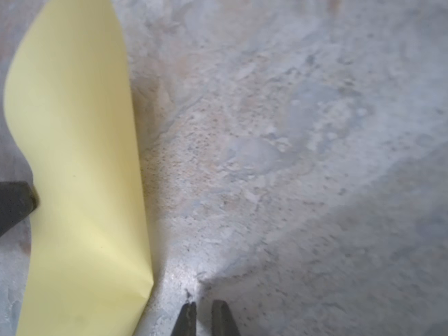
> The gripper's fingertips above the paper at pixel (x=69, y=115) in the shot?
No.
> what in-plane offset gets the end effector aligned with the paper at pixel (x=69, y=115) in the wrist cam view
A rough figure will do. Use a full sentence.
In the plane perpendicular to the gripper's axis, the tool must move to align with the paper at pixel (x=69, y=115) by 51 mm to the left and 70 mm up.
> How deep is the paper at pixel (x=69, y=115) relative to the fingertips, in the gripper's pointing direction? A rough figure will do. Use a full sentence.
Along where the gripper points, the separation between its tips and the paper at pixel (x=69, y=115) is 24 mm.
